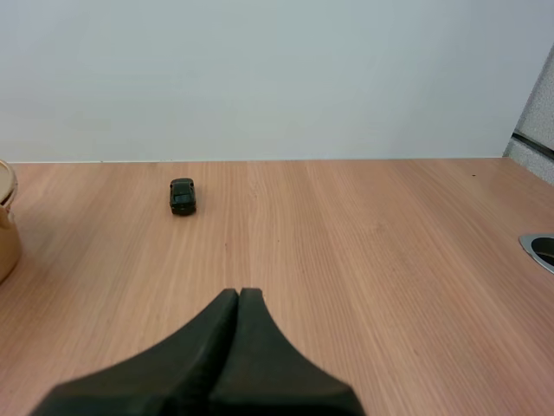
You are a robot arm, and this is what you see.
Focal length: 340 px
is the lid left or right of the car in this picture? Left
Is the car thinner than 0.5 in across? No
